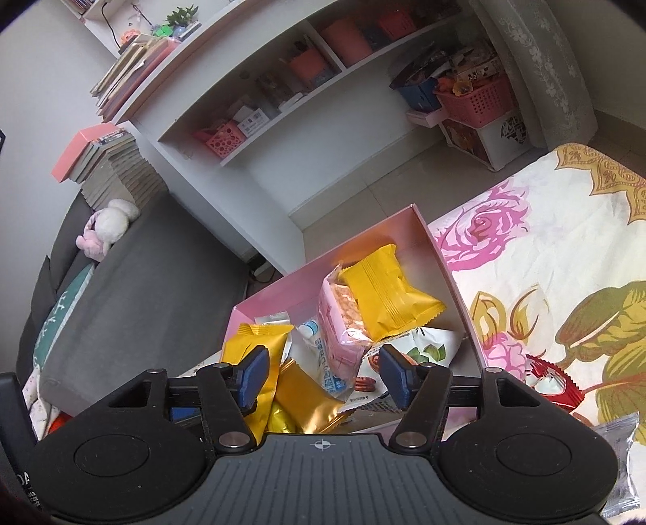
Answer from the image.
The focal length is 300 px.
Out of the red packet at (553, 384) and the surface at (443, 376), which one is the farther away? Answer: red packet at (553, 384)
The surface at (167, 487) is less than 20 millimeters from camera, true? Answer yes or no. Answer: No.
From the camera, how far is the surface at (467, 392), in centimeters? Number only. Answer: 8.5
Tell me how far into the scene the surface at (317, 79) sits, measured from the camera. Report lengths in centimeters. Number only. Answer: 73.7
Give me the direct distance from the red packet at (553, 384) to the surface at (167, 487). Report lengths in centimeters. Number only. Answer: 17.5
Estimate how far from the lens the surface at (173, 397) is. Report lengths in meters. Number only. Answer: 0.076
